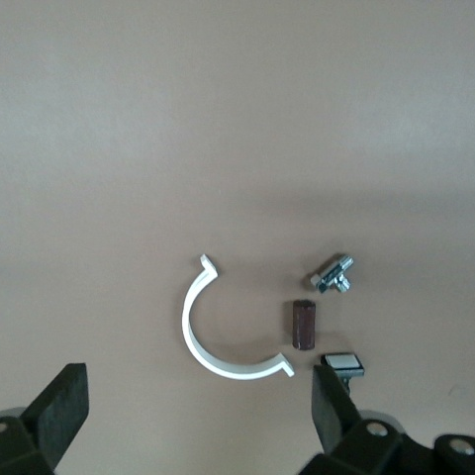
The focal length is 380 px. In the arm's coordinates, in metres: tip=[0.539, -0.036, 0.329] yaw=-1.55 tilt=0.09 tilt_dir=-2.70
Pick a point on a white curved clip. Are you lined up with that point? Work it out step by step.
White curved clip: at (235, 371)
Spot straight below the gripper: (206, 247)
Error right in the picture ≈ 0.034 m
Error up in the picture ≈ -0.168 m
Picture right, in the arm's axes = (cos(yaw), sin(yaw)) = (cos(-1.55), sin(-1.55)) = (0.021, -1.000)
Picture up, in the arm's axes = (-sin(yaw), cos(yaw)) = (1.000, 0.021)
Move = error right · picture right + error up · picture up = 0.034 · (0.021, -1.000) + (-0.168) · (1.000, 0.021) = (-0.167, -0.038) m
Goal = tip + move = (0.539, -0.036) + (-0.167, -0.038) = (0.372, -0.074) m
Length of the move = √((-0.167)² + (-0.038)²) = 0.171 m
Lined up (within 0.02 m)? 0.171 ≥ 0.02, so no
